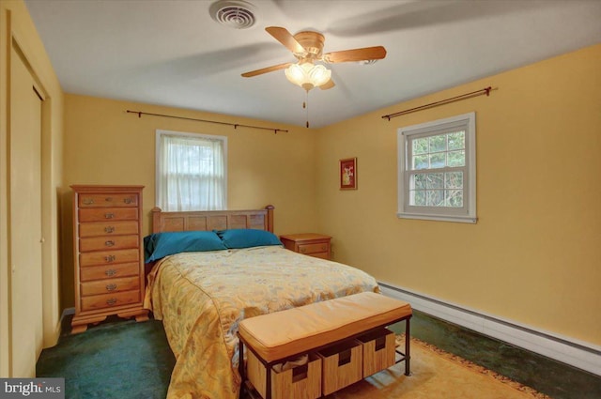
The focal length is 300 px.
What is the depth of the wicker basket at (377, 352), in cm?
202.3
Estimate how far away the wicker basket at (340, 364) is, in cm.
184.7
